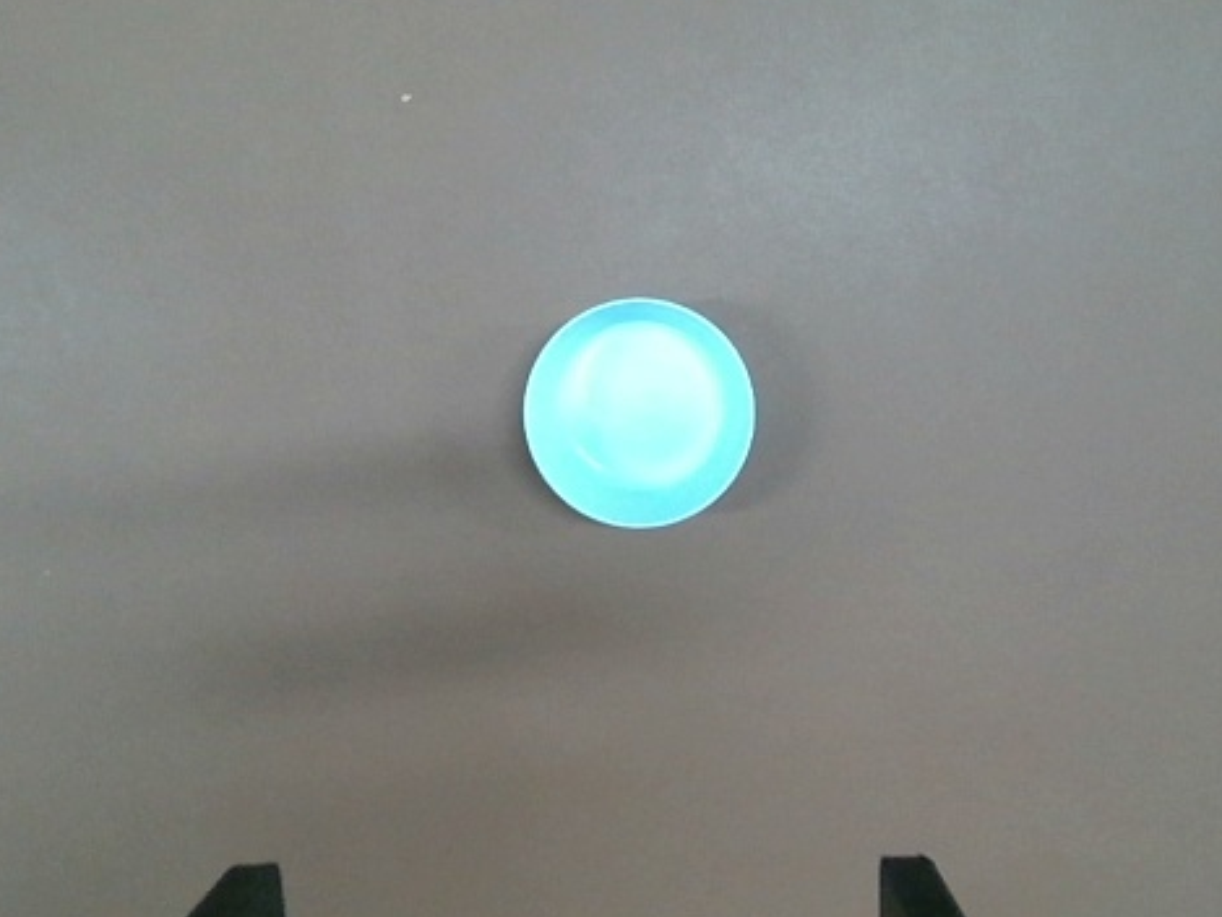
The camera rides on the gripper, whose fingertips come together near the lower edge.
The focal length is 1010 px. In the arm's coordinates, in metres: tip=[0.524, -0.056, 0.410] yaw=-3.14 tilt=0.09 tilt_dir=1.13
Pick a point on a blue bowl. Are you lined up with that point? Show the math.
Blue bowl: at (639, 389)
Going straight down, the gripper lands at: (652, 469)
Offset right in the image ≈ -0.007 m
Offset up in the image ≈ 0.045 m
Image right, in the arm's axes = (cos(yaw), sin(yaw)) = (cos(-3.14), sin(-3.14)) = (-1.000, -0.002)
Image up, in the arm's axes = (-sin(yaw), cos(yaw)) = (0.002, -1.000)
Move = offset right · image right + offset up · image up = -0.007 · (-1.000, -0.002) + 0.045 · (0.002, -1.000) = (0.007, -0.045) m
Target = tip + move = (0.524, -0.056) + (0.007, -0.045) = (0.531, -0.101) m
Distance to move = √(0.007² + (-0.045)²) = 0.046 m
Lined up (within 0.02 m)? 0.046 ≥ 0.02, so no
